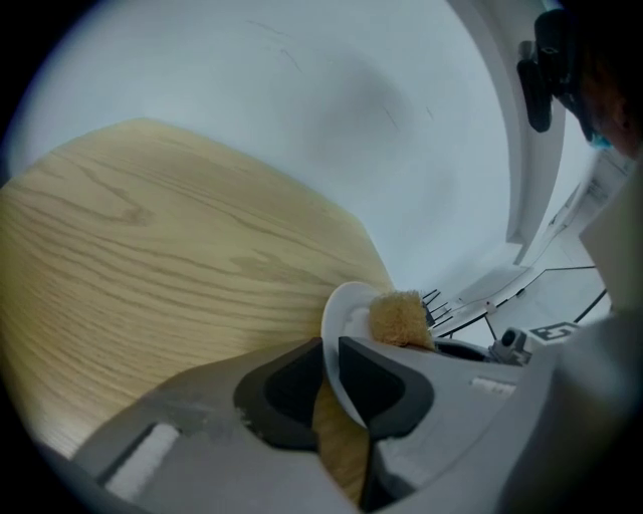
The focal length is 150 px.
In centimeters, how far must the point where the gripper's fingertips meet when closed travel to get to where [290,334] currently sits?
3.4

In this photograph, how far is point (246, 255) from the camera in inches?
4.92

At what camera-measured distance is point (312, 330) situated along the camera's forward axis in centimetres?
12.3

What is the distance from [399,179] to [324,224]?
261mm

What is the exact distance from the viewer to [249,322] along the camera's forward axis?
9.6cm

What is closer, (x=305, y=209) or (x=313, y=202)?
(x=305, y=209)

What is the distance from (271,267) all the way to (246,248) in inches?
1.14

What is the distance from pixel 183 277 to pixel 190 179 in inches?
4.98

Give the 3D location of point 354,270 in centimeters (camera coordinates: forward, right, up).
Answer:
(22.2, 4.5, -1.8)

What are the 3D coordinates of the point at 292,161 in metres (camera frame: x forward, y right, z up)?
(0.279, -0.064, 0.202)

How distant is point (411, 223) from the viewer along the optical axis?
0.47 m

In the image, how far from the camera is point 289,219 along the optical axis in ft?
0.66

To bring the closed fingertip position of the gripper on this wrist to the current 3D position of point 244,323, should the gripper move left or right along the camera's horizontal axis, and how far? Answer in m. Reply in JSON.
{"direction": "left", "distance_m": 0.063}

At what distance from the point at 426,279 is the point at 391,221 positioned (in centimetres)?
61.9

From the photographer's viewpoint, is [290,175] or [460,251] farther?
[460,251]

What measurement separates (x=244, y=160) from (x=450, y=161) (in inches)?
20.17

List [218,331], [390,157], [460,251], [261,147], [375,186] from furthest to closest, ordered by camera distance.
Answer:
[460,251] → [375,186] → [390,157] → [261,147] → [218,331]

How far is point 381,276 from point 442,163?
372mm

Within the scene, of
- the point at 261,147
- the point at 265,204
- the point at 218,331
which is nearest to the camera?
the point at 218,331

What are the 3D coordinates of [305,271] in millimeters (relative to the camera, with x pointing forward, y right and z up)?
(159, -19, -14)

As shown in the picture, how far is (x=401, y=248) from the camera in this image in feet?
1.81

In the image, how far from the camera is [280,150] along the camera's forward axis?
0.26 metres

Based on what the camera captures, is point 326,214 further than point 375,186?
No

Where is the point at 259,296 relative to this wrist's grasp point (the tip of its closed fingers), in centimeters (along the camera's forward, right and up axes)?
(0.2, -5.8, 2.4)

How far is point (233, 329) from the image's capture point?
86mm

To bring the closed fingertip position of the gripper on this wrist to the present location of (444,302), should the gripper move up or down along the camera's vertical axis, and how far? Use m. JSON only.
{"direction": "down", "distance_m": 0.371}

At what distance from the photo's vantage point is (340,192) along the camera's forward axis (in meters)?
0.35
